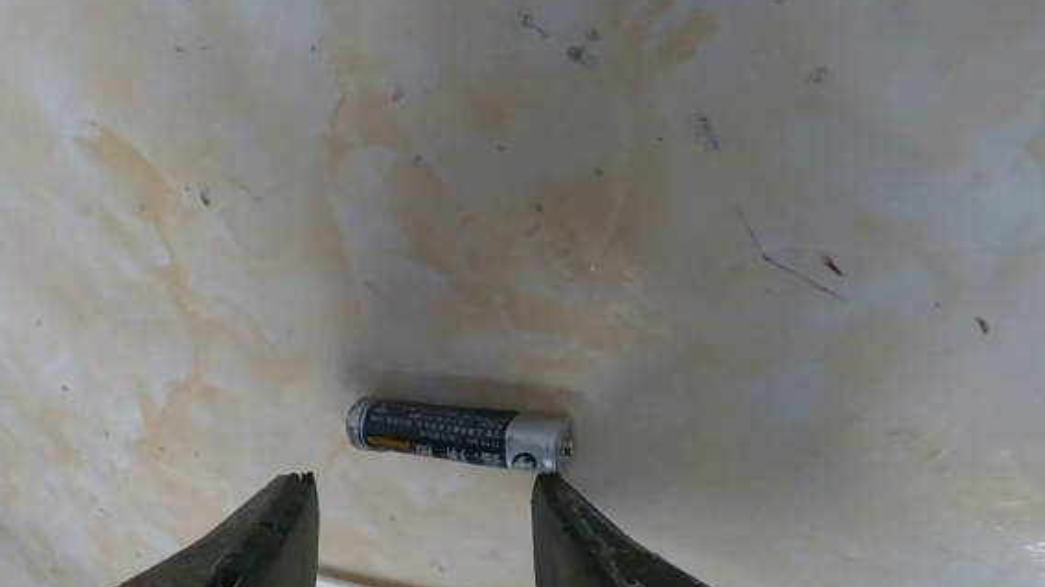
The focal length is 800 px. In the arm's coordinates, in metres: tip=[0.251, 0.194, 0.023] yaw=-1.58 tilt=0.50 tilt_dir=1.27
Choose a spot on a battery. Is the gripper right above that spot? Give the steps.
Battery: pixel (503, 438)
Going straight down, the gripper lands at: (445, 453)
Error right in the image: about 0.014 m
Error up in the image: about 0.017 m
Image right, in the arm's axes = (cos(yaw), sin(yaw)) = (cos(-1.58), sin(-1.58)) = (-0.009, -1.000)
Image up, in the arm's axes = (-sin(yaw), cos(yaw)) = (1.000, -0.009)
Move = error right * image right + error up * image up = 0.014 * (-0.009, -1.000) + 0.017 * (1.000, -0.009) = (0.017, -0.014) m
Target = tip + move = (0.251, 0.194) + (0.017, -0.014) = (0.268, 0.180) m
Distance to move = sqrt(0.017^2 + (-0.014)^2) = 0.022 m
Lined up (within 0.02 m)? 0.022 >= 0.02, so no
